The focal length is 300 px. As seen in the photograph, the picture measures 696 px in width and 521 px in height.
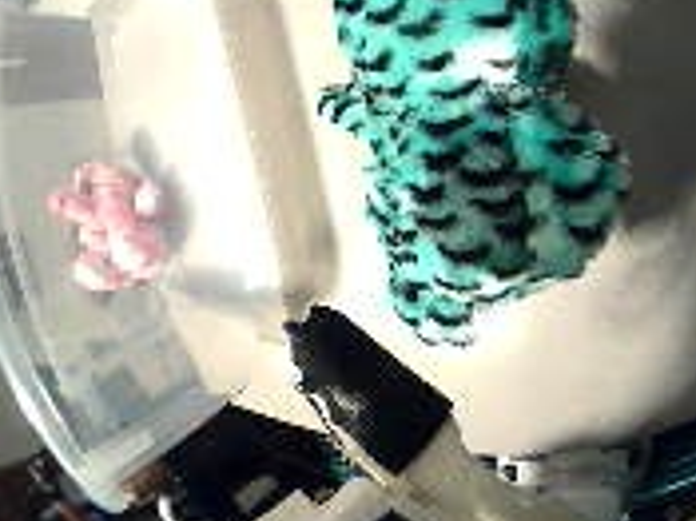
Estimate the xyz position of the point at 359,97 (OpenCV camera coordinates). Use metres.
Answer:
(0.007, -0.069, 0.114)

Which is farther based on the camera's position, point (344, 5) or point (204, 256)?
point (204, 256)

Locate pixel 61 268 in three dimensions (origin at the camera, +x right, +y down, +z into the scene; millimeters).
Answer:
(-128, 12, 100)

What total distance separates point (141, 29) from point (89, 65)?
0.161 feet

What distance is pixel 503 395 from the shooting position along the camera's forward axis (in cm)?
16.7

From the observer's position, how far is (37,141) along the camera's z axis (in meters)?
0.081

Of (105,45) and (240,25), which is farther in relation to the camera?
(240,25)

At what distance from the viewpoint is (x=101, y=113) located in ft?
0.354

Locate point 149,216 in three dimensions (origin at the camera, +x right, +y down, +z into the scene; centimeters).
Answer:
(-10.9, -2.0, 14.1)

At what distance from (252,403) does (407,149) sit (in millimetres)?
363

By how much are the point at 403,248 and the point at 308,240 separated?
11.7 centimetres

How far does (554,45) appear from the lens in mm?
55

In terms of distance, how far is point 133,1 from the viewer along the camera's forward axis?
0.110 meters

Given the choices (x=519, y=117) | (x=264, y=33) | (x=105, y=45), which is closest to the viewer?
(x=519, y=117)

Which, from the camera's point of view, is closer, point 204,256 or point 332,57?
point 332,57

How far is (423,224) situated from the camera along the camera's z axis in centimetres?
8.4

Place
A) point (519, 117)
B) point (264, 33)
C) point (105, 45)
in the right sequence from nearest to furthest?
1. point (519, 117)
2. point (105, 45)
3. point (264, 33)

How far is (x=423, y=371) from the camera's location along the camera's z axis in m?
0.192

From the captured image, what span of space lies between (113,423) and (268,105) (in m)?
0.214

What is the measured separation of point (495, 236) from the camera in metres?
0.074

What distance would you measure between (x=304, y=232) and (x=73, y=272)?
13.9cm

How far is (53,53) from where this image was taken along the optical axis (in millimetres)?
77

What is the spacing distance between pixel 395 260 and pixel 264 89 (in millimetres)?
151
